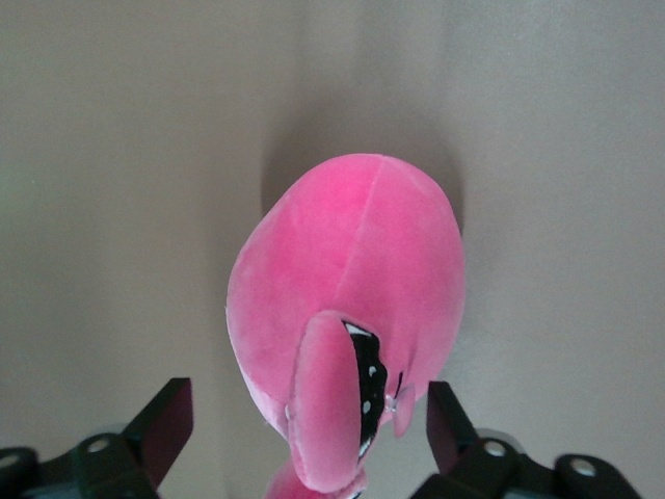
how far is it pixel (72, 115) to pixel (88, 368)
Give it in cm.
Looks like 28.3 centimetres.
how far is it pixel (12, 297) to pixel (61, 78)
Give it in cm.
Looks like 27.0 centimetres.
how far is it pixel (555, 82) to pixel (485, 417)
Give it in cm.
Looks like 25.6 centimetres.
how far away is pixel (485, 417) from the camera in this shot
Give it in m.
Roughly 0.332 metres.
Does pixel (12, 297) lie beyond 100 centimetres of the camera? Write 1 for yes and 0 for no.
0
